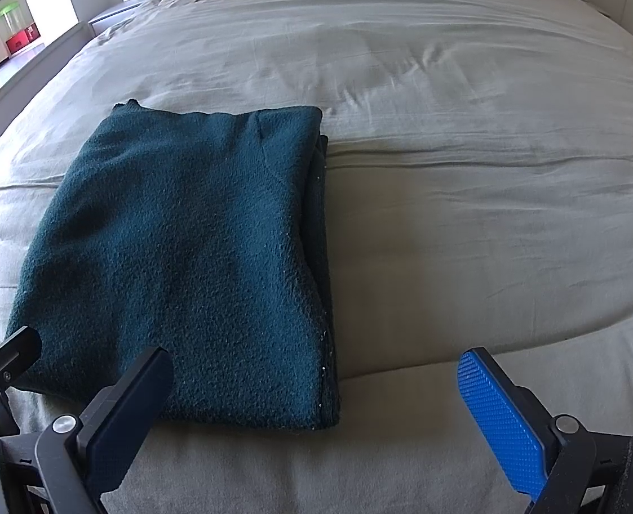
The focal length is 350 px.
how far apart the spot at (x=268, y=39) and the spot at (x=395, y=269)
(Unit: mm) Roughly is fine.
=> 452 millimeters
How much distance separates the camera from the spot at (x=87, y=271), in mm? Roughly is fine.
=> 225 millimeters
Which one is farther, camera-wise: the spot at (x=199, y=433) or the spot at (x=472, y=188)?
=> The spot at (x=472, y=188)
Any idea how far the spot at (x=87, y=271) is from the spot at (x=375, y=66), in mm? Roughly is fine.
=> 406 millimeters
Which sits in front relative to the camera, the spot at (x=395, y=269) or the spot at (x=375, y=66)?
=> The spot at (x=395, y=269)
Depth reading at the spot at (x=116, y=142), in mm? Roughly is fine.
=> 314 millimeters
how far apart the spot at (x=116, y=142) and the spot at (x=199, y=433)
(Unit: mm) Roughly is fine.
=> 299 millimeters
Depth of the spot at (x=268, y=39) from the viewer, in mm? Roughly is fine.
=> 476 millimeters
